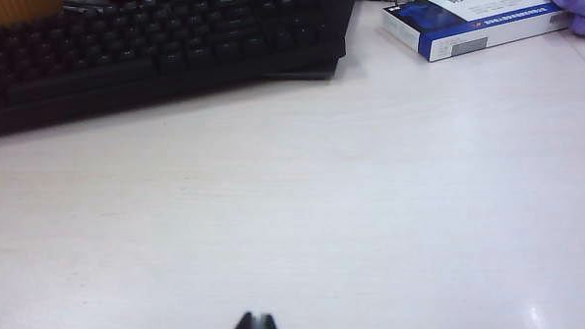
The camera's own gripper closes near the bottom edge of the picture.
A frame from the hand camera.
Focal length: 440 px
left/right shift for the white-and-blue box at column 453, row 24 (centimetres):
right by 15.3
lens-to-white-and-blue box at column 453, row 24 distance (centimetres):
43.4
